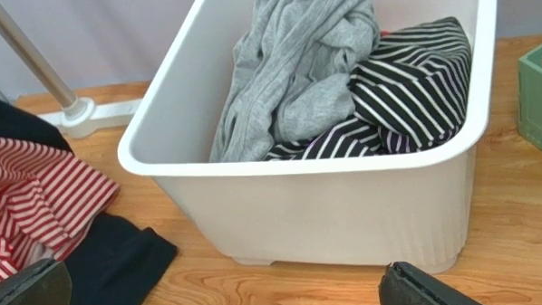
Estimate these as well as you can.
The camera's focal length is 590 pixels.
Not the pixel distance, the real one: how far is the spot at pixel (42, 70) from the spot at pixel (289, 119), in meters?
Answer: 0.428 meters
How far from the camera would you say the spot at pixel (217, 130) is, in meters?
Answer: 0.544 meters
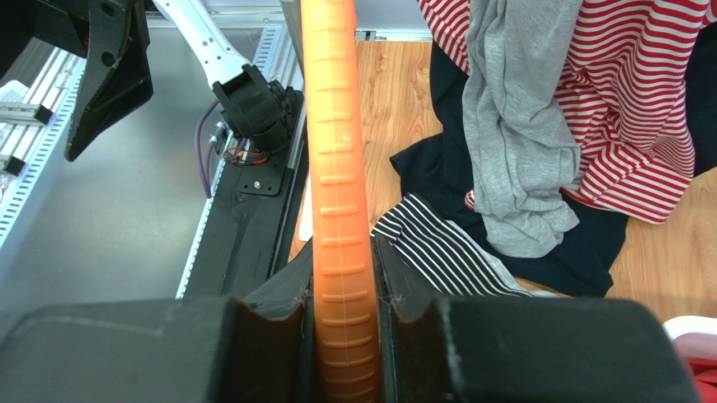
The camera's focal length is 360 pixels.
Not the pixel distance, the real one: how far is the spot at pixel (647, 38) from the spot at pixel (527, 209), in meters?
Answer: 0.232 meters
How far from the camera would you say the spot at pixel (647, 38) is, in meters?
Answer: 0.283 meters
